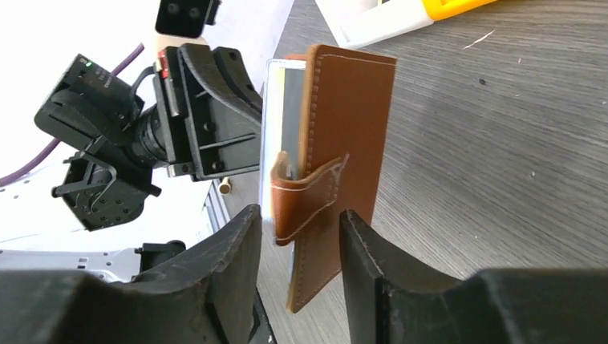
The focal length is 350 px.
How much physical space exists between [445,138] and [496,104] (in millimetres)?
43

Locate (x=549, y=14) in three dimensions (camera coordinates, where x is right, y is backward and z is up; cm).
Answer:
(15.6, -21.7, 10.0)

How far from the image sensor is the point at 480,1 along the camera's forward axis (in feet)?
0.750

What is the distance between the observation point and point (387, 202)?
30.5cm

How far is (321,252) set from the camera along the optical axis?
152 mm

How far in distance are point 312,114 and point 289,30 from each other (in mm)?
509

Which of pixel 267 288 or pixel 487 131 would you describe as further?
pixel 267 288

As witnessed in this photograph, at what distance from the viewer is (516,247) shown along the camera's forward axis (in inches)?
8.03

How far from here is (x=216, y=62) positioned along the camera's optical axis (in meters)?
0.267

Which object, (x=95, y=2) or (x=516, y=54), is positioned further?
(x=95, y=2)

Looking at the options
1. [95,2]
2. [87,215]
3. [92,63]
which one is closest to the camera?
[92,63]

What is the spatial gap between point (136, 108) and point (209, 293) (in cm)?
28.0

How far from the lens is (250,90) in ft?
0.890

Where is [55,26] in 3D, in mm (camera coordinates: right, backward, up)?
(-396, -552, 232)

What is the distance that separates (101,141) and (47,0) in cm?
40.0

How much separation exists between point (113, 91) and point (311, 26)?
32.5 cm

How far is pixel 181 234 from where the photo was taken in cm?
82.0

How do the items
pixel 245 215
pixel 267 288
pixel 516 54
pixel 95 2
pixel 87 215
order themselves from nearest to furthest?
pixel 245 215, pixel 516 54, pixel 87 215, pixel 267 288, pixel 95 2

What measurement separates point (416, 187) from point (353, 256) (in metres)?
0.196

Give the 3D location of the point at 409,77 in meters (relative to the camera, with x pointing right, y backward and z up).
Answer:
(0.096, -0.315, 0.086)

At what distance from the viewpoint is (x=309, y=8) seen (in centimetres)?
54.3

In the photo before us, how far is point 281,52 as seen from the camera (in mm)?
601

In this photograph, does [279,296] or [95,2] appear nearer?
[279,296]
